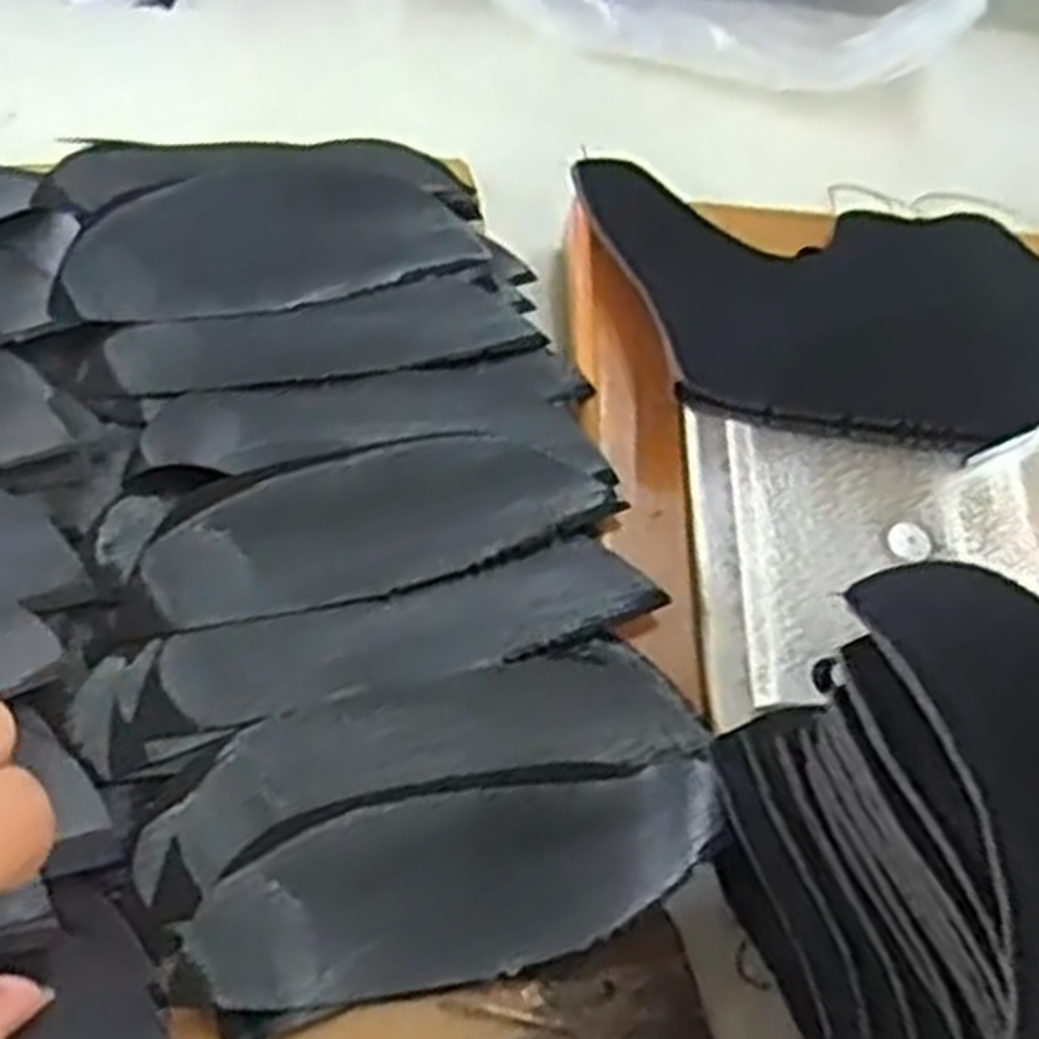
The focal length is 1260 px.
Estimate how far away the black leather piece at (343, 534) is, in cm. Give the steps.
Edge pixels: (129, 591), (605, 482)
Physical size ≈ 13.8 cm
Apparent size = √((605 − 129)² + (591 − 482)²) = 488 px
Depth = focal length × physical size / apparent size = 1260 × 13.8 / 488 = 35.6 cm
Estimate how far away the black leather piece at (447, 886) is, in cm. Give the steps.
Edge pixels: (176, 932), (715, 834)
Physical size ≈ 12.6 cm
Apparent size = √((715 − 176)² + (932 − 834)²) = 548 px
Depth = focal length × physical size / apparent size = 1260 × 12.6 / 548 = 29.0 cm
